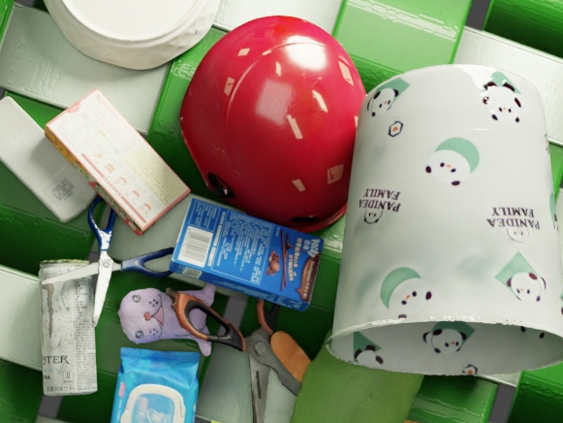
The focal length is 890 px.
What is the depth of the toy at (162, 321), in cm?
99.4
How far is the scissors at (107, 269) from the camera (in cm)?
97.0
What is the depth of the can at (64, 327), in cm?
97.6
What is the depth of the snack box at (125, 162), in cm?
98.8
